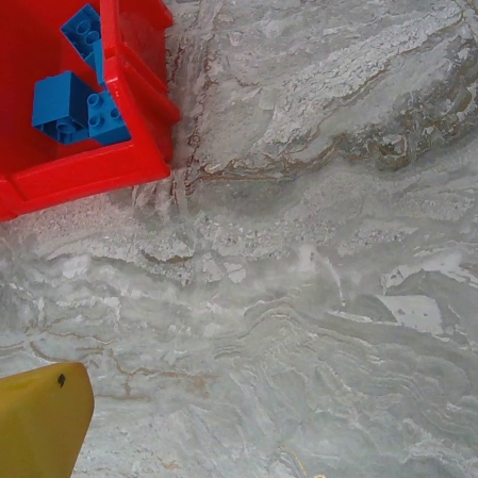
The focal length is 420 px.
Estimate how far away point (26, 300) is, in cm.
30.3
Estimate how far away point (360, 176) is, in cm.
25.9
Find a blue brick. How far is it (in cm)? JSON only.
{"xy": [61, 95], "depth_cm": 29.6}
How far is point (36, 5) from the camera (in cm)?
32.1
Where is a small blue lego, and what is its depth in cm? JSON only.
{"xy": [82, 28], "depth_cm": 31.9}
